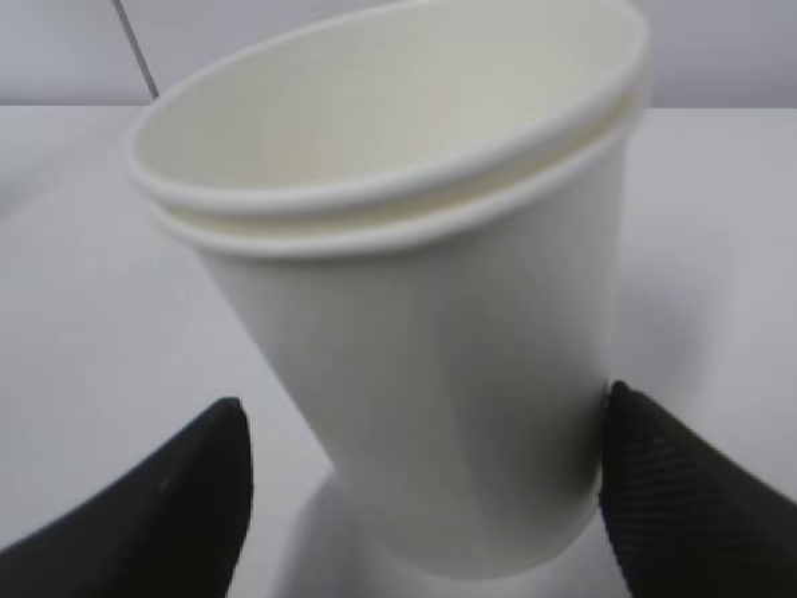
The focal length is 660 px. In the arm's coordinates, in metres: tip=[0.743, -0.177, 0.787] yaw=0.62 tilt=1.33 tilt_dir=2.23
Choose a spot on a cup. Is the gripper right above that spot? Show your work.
Cup: at (417, 310)
Spot straight below the gripper: (445, 518)
Error right in the image ≈ 0.006 m, ignoring height (the point only appears left of the landing spot because of the viewpoint)
Error up in the image ≈ -0.016 m, ignoring height (the point only appears above the landing spot because of the viewpoint)
Image right, in the arm's axes = (cos(yaw), sin(yaw)) = (cos(0.62), sin(0.62)) = (0.814, 0.581)
Image up, in the arm's axes = (-sin(yaw), cos(yaw)) = (-0.581, 0.814)
Move = error right * image right + error up * image up = 0.006 * (0.814, 0.581) + (-0.016) * (-0.581, 0.814) = (0.014, -0.010) m
Target = tip + move = (0.743, -0.177) + (0.014, -0.010) = (0.757, -0.187) m
Length of the move = sqrt(0.014^2 + (-0.010)^2) = 0.017 m
Lined up (within 0.02 m)? 0.017 < 0.02, so yes
